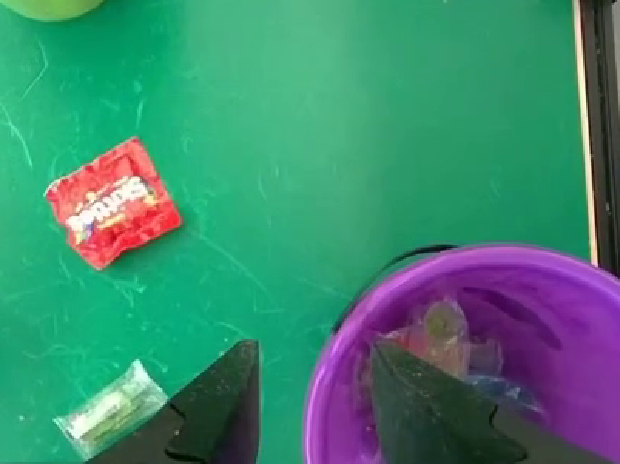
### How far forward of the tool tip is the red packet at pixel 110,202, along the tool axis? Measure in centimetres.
24.9

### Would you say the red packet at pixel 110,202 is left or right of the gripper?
left

